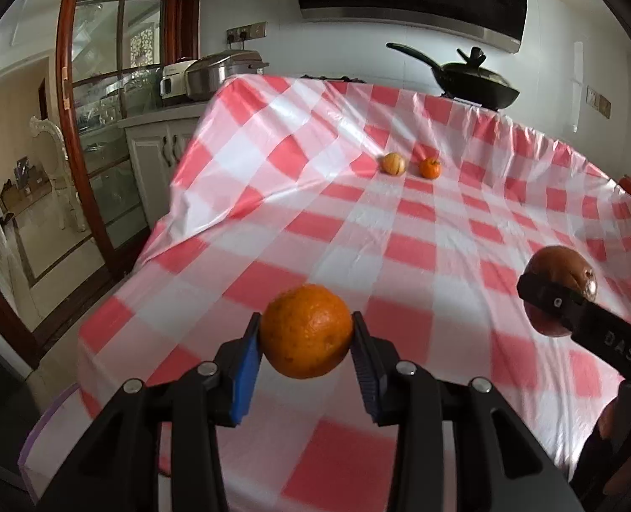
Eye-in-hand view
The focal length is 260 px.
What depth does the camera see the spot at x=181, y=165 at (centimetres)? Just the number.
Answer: 24.5
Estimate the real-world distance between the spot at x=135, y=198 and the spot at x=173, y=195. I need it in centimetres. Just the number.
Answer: 134.6
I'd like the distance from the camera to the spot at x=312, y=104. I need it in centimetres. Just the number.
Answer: 39.1
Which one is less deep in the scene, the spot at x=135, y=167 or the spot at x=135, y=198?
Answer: spot at x=135, y=167
